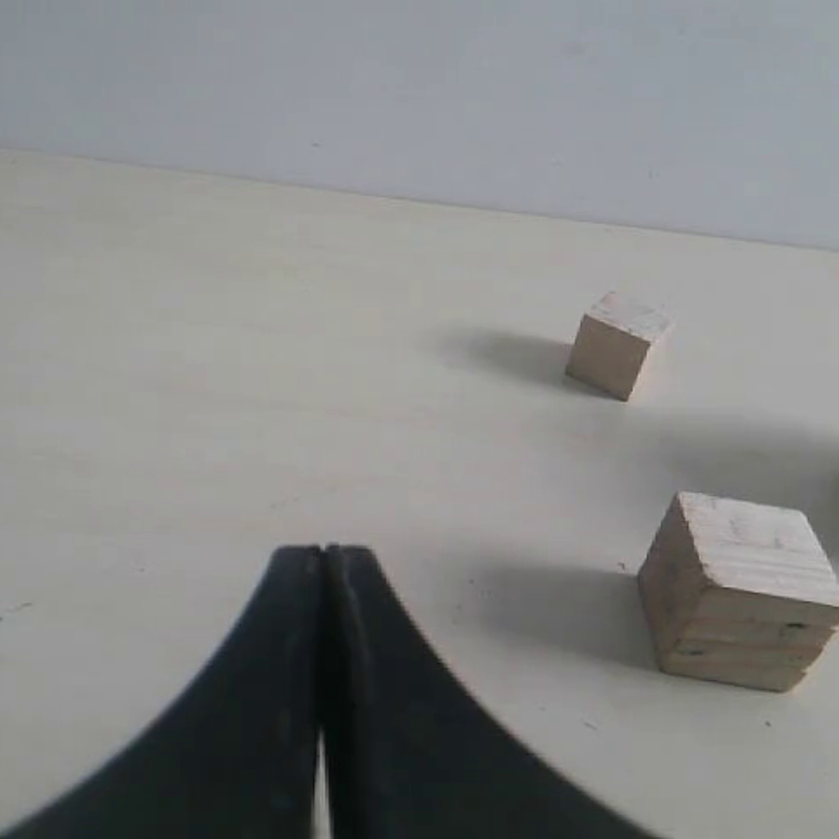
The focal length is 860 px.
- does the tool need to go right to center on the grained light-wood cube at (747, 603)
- yep
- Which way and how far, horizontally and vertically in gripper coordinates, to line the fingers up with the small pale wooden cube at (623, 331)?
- right by 16 cm, then down by 6 cm
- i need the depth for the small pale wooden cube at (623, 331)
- 46 cm
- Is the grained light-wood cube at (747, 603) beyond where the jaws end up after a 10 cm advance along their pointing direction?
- yep
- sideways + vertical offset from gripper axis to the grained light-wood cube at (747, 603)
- right by 15 cm, then down by 11 cm
